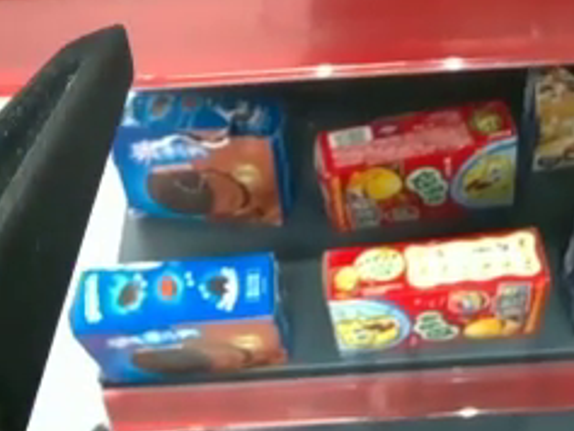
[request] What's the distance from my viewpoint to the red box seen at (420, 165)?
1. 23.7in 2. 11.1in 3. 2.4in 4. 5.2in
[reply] 1.
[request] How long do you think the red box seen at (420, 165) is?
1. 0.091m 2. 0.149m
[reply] 2.
